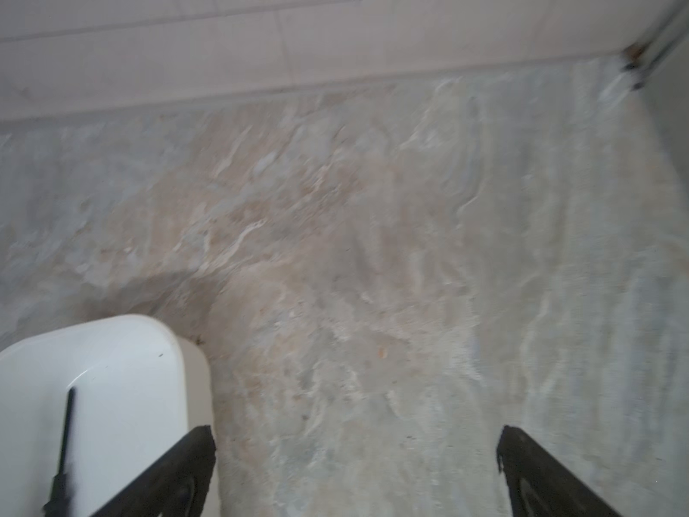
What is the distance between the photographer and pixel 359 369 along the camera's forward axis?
0.853 ft

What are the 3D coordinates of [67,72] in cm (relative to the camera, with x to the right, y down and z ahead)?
(-31.1, -19.7, 35.3)

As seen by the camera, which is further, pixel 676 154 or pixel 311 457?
pixel 676 154

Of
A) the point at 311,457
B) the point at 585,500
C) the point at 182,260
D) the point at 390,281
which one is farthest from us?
the point at 182,260

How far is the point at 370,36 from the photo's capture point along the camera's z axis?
1.138ft

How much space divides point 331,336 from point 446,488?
0.150m

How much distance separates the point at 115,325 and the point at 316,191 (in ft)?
0.684

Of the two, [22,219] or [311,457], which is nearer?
[311,457]

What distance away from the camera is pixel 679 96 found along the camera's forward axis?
0.351m

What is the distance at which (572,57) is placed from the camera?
0.359 meters

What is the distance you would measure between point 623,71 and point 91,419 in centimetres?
66.4

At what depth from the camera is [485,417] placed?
0.238 metres

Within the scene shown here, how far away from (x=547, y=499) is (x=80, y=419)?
0.352m

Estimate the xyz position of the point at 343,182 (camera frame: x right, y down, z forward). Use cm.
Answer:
(-0.1, -7.8, 32.7)

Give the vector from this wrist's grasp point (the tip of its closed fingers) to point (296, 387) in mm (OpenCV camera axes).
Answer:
(-46, 55, 168)

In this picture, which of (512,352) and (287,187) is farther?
(287,187)

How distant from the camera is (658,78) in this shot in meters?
0.371

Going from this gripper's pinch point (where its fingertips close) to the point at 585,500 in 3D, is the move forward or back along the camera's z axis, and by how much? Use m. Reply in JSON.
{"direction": "back", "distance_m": 0.034}

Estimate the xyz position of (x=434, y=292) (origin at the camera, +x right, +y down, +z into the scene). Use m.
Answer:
(0.088, 0.032, 0.277)

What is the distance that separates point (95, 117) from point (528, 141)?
1.705 feet

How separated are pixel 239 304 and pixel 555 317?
11.88 inches

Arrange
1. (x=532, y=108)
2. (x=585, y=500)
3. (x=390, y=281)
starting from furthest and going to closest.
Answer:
(x=532, y=108) > (x=390, y=281) > (x=585, y=500)

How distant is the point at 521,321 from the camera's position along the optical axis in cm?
26.0

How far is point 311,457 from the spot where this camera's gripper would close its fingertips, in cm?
18.3

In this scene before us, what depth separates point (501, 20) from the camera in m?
0.337

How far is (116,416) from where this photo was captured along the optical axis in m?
0.259

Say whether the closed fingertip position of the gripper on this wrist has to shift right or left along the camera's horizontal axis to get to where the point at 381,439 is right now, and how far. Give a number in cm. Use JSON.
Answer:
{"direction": "right", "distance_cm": 2.8}
